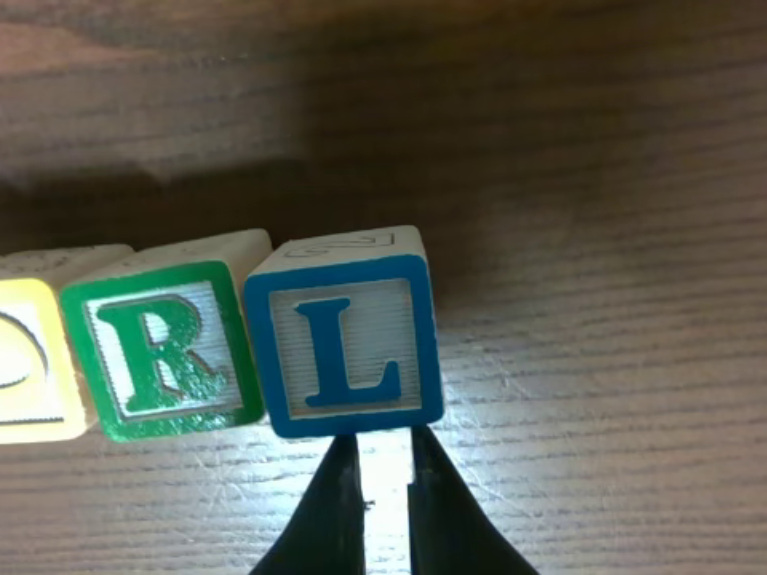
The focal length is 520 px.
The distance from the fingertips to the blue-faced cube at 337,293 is 36 mm.
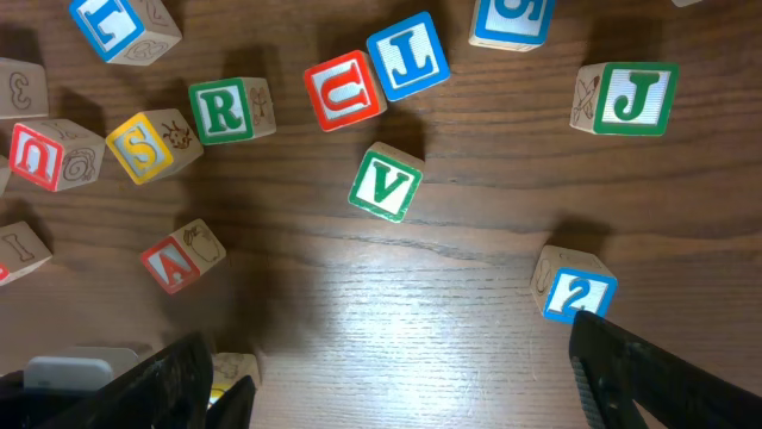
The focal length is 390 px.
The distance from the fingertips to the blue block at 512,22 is 145 mm.
